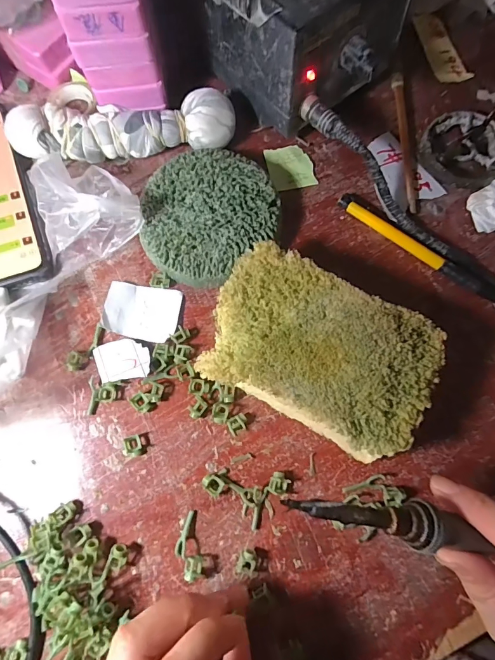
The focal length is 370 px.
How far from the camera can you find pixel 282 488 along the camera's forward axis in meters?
0.238

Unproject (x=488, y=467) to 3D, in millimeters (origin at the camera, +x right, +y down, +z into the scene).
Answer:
(158, 90, 244)

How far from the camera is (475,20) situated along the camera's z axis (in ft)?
1.096

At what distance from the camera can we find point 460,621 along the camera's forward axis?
8.85 inches

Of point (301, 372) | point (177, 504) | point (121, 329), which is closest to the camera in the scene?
point (301, 372)

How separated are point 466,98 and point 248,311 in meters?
0.274

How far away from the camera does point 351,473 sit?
24.4 cm

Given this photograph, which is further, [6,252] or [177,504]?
[6,252]

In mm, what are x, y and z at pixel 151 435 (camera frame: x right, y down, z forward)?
(-64, 71, 250)

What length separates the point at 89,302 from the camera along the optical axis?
0.273 metres

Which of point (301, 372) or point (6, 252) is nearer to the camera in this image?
point (301, 372)

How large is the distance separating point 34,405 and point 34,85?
0.272 m

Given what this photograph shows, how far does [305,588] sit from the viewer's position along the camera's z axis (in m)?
0.227

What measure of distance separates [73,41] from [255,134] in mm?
139

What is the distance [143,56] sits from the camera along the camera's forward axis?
0.844 feet

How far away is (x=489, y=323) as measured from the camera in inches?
10.56

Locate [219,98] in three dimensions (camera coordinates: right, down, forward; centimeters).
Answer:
(-2.1, -17.3, 27.9)

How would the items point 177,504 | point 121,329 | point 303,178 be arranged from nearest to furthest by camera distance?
point 177,504
point 121,329
point 303,178

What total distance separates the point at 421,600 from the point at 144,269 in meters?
0.284

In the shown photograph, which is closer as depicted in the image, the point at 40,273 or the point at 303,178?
the point at 40,273

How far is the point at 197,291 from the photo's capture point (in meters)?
0.276

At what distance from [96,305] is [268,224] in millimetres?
138

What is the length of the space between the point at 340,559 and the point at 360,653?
51 mm
